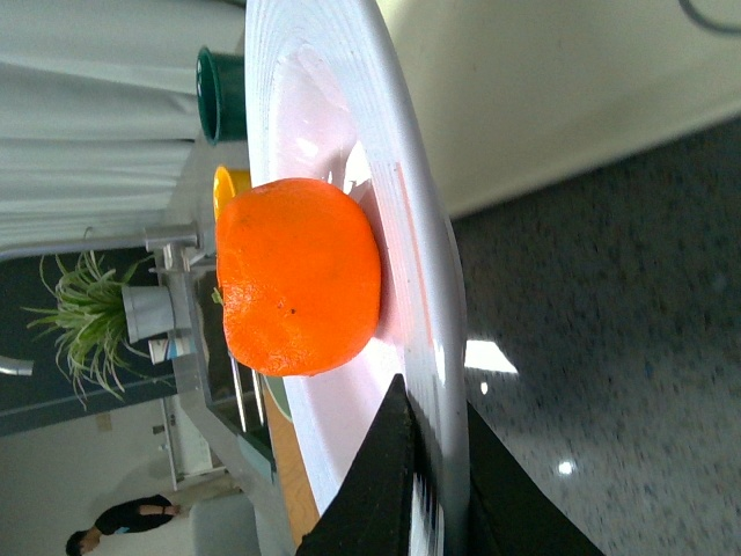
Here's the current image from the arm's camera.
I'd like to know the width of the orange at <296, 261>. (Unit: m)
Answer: Just about 0.048 m.
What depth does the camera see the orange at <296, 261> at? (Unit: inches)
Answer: The depth is 5.2 in.
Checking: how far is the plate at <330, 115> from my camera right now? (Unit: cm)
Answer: That's 17.3 cm.
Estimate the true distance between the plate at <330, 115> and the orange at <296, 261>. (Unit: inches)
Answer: It's about 2.8 in.
